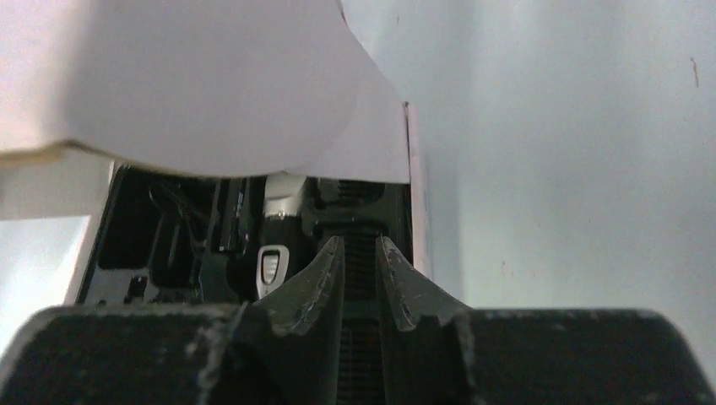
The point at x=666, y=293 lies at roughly 211 mm from the camera.
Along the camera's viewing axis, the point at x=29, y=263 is 389 mm out.
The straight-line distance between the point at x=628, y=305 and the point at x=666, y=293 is 22 mm.
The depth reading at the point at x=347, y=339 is 201 mm.
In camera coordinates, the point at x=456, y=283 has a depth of 249 mm.
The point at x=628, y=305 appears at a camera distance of 214 mm.
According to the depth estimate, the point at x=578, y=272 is 229 mm from the camera.
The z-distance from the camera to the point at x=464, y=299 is 243 mm.
